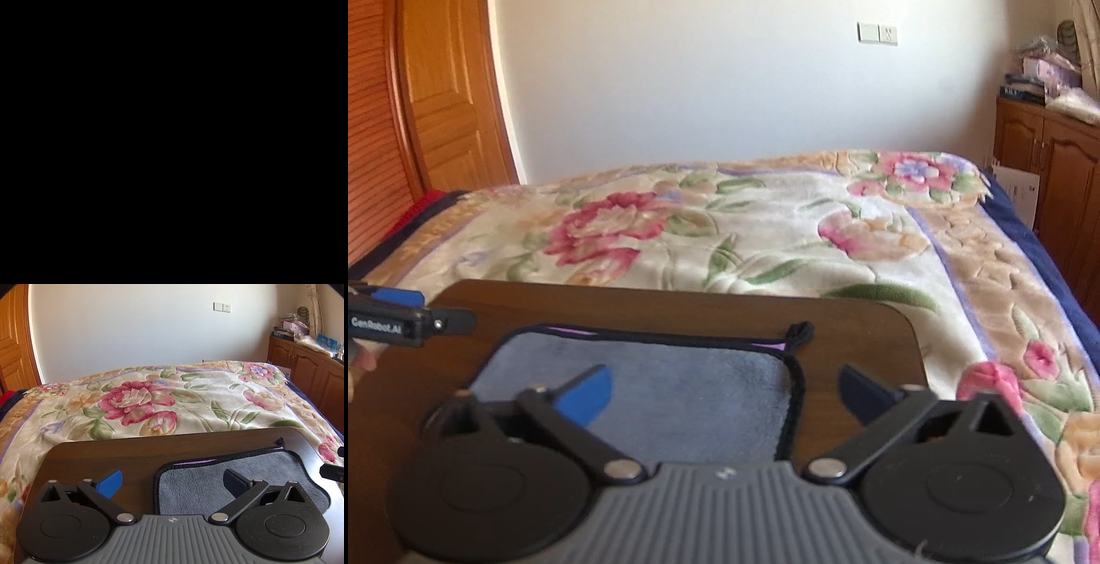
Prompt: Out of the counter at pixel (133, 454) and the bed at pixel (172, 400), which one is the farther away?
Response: bed

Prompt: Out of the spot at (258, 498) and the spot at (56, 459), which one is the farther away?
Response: spot at (56, 459)

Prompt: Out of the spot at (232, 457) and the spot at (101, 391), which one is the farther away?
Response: spot at (101, 391)

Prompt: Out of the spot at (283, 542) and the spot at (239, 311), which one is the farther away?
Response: spot at (239, 311)

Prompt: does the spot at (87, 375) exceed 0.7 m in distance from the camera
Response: Yes.

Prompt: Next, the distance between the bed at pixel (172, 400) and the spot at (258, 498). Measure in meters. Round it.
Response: 0.44

